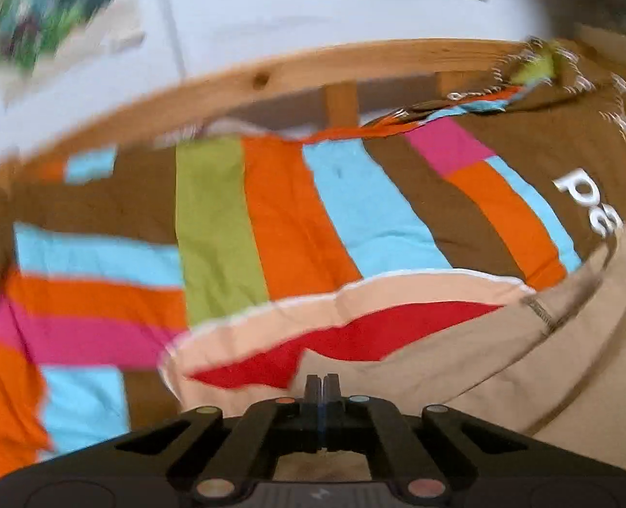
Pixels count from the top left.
Between point (377, 103) and point (353, 308), the one that lies farther from the camera is point (377, 103).
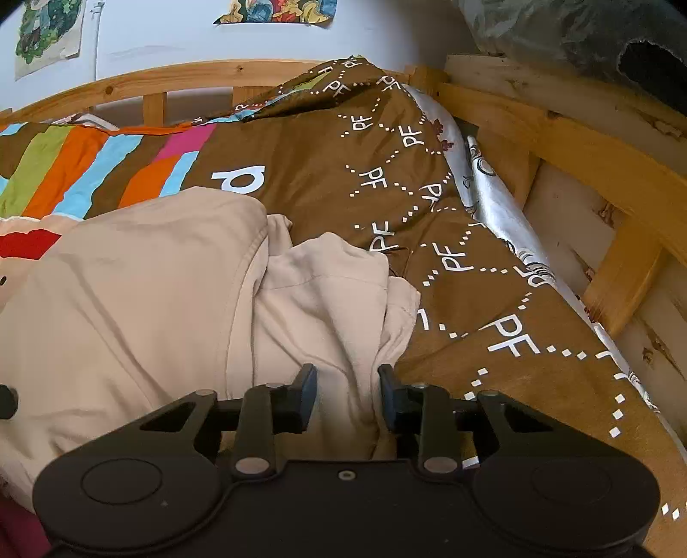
Between point (437, 365) and point (235, 121), the one that lies farther from the camera is point (235, 121).
